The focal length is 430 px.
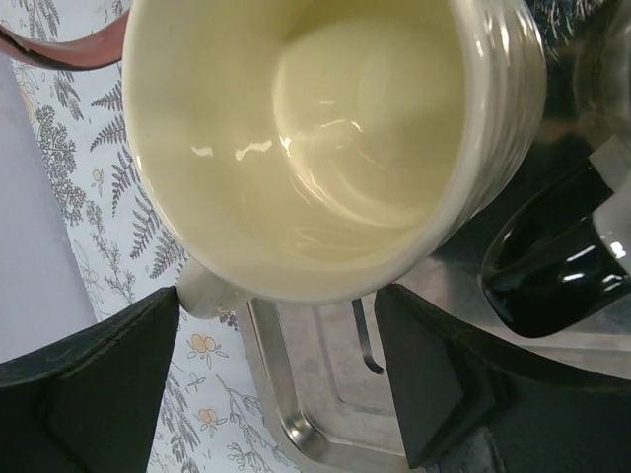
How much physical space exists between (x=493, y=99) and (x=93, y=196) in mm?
264

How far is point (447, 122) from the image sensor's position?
147 mm

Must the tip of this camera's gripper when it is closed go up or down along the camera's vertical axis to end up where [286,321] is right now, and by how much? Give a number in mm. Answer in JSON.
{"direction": "down", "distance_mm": 24}

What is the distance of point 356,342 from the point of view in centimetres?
20.2

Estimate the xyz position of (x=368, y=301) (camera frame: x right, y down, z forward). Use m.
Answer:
(0.023, 0.029, 0.193)

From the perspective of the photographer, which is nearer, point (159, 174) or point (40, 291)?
point (159, 174)

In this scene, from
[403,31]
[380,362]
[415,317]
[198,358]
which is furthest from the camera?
[198,358]

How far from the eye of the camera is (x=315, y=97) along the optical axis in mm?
161

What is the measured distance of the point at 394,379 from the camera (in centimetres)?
13.0

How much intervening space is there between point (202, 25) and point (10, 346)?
0.854 ft

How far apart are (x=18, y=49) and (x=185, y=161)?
5.0 centimetres

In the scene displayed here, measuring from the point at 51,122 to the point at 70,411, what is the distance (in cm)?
26.2

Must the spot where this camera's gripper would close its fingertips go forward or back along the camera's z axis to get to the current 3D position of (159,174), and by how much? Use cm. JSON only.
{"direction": "back", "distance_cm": 3.2}

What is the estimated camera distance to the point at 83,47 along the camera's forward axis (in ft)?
0.39

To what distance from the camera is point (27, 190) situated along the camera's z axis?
281 millimetres

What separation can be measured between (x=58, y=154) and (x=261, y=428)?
22.4 centimetres

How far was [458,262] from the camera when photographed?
169 millimetres

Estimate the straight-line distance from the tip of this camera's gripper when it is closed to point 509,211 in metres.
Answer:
0.09

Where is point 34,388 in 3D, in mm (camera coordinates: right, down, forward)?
(-40, 22, 57)

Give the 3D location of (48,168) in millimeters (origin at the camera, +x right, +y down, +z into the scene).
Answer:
(-188, -48, 285)

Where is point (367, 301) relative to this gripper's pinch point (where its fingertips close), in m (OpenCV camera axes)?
(0.035, 0.009, 0.045)

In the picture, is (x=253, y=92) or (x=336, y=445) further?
(x=336, y=445)

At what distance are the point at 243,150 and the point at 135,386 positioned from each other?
0.275ft

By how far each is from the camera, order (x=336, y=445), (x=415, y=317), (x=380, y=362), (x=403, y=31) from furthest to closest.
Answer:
(x=336, y=445), (x=380, y=362), (x=403, y=31), (x=415, y=317)

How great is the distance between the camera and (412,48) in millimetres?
146

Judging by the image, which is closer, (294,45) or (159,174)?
(159,174)

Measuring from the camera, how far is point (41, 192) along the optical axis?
11.32 inches
